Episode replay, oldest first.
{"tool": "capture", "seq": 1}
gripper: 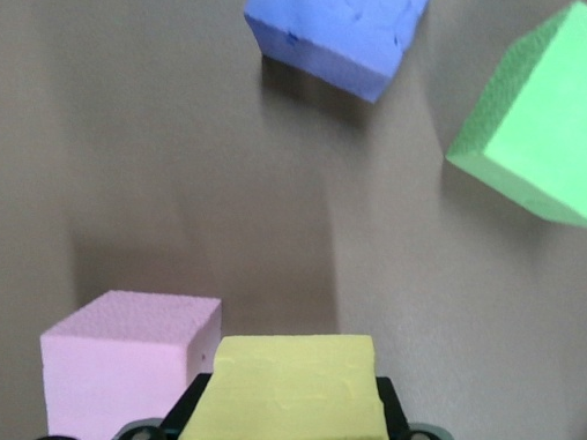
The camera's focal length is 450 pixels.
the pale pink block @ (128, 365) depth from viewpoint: 0.18 m
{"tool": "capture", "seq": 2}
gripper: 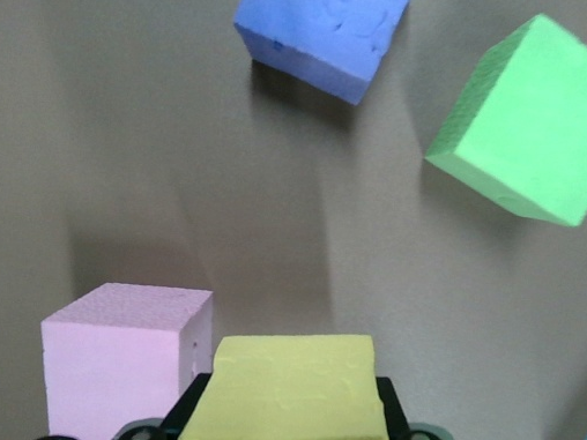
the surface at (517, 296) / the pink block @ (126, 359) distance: 0.20 m
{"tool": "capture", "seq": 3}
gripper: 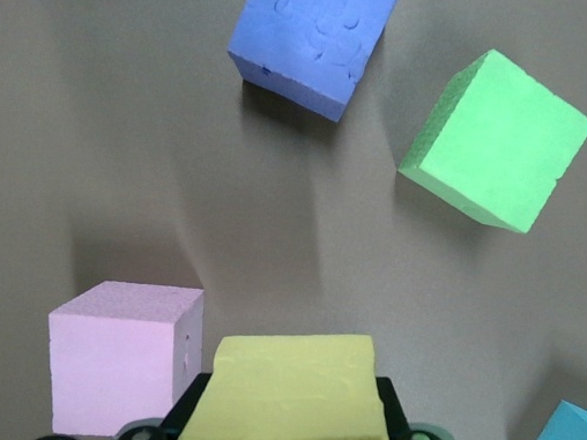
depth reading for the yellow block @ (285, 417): 0.13 m
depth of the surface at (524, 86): 0.20 m
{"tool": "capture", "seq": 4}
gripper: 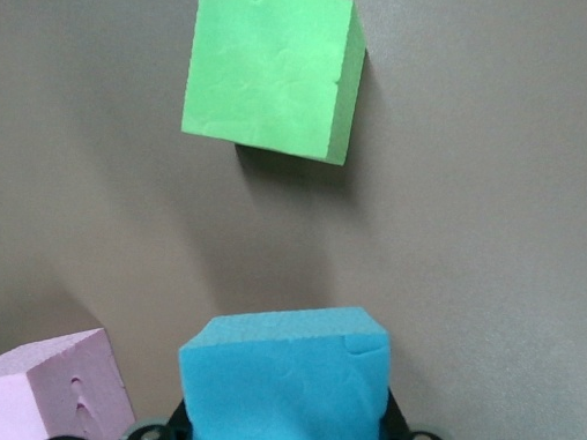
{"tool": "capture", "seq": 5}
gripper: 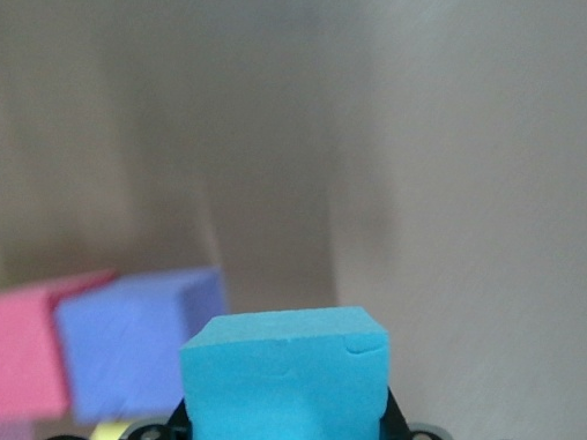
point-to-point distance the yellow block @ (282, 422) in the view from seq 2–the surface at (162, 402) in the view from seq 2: 0.10 m
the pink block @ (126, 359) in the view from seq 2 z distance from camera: 0.19 m
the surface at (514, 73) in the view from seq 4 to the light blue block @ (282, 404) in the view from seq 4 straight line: 0.19 m
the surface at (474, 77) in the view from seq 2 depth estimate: 0.22 m
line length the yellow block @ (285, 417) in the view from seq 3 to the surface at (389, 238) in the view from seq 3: 0.16 m
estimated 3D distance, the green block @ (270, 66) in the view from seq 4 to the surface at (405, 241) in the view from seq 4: 0.11 m
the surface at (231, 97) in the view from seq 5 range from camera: 0.26 m
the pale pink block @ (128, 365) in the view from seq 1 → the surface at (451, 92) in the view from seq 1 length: 0.19 m
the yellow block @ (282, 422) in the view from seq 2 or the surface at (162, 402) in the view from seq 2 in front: the yellow block @ (282, 422) in the view from seq 2
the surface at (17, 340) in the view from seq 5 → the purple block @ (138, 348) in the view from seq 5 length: 0.06 m
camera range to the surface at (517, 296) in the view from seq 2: 0.24 m
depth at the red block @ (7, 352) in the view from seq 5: 0.22 m
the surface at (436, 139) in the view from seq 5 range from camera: 0.24 m
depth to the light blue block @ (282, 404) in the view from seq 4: 0.12 m
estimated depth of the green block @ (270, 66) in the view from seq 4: 0.17 m
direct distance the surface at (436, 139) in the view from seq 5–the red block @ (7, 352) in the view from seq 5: 0.24 m
